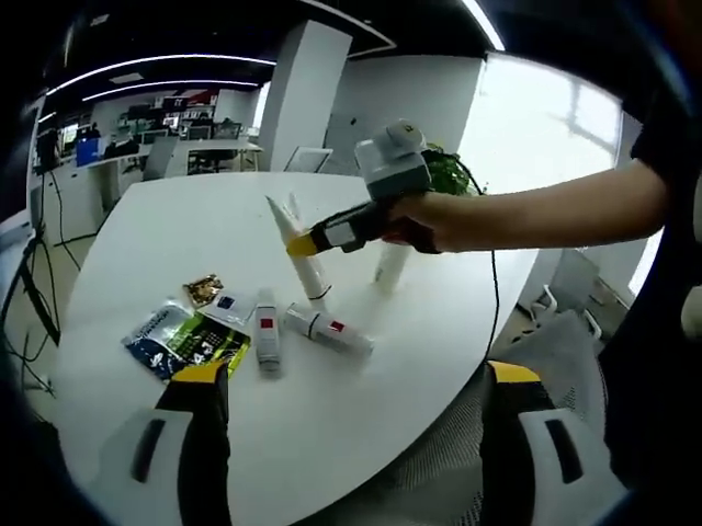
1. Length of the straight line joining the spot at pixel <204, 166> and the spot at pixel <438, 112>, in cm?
That's roughly 365.0 centimeters.
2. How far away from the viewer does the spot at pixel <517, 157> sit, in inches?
72.2 inches.
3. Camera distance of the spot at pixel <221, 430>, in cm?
5.6 centimeters from the camera.
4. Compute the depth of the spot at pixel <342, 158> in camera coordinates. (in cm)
Its depth is about 346.6 centimeters.
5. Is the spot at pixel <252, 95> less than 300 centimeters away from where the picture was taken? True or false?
False
